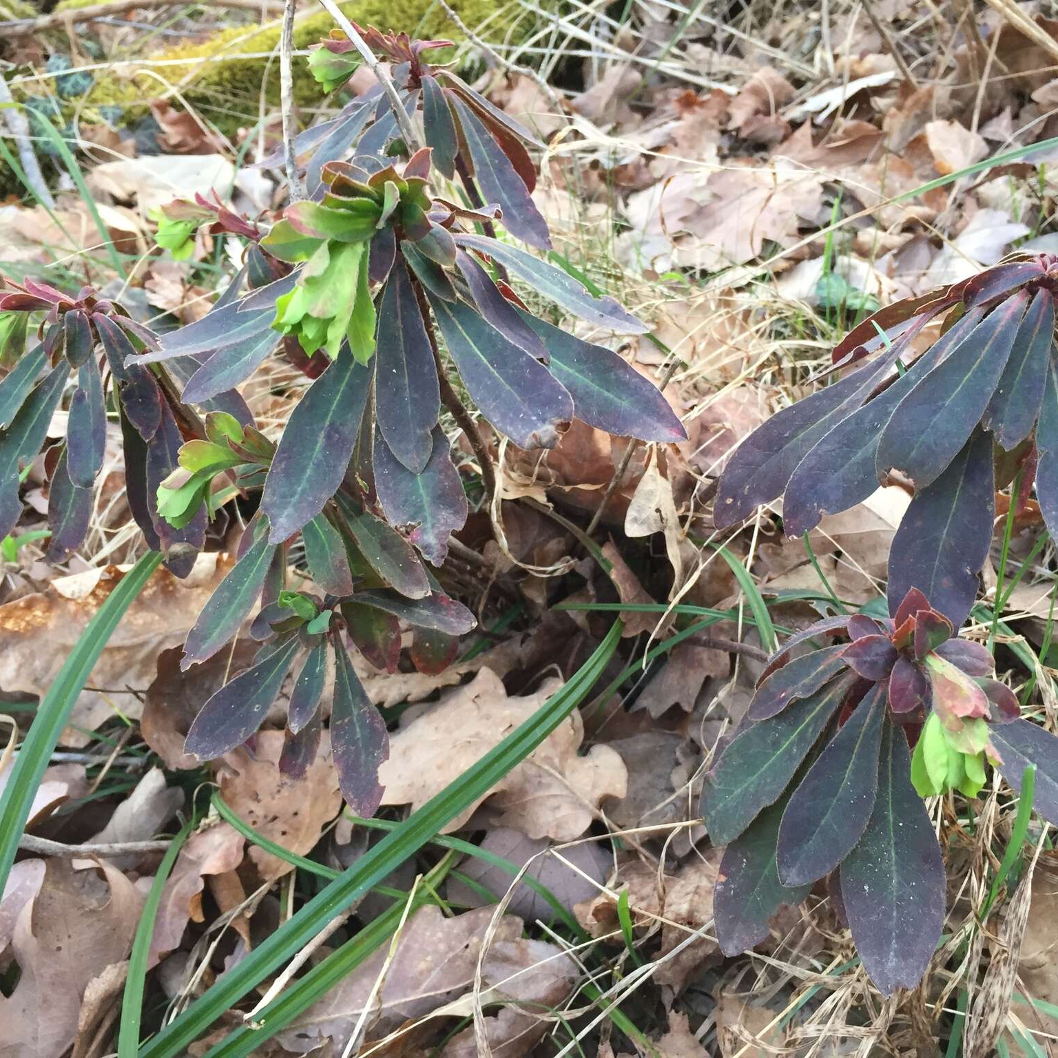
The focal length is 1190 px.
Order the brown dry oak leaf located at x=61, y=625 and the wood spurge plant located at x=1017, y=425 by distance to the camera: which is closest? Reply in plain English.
From the camera's viewpoint, the closer of the brown dry oak leaf located at x=61, y=625 and the wood spurge plant located at x=1017, y=425 is the wood spurge plant.

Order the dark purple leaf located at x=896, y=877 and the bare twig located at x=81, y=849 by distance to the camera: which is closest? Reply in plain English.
From the camera's viewpoint, the closer of the dark purple leaf located at x=896, y=877 and the bare twig located at x=81, y=849 is the dark purple leaf.

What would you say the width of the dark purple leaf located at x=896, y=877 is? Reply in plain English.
A gripper closing on the dark purple leaf located at x=896, y=877 needs an opening of about 2.5 cm.

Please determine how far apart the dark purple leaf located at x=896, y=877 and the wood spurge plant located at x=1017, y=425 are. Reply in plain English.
The dark purple leaf located at x=896, y=877 and the wood spurge plant located at x=1017, y=425 are 11.1 cm apart.

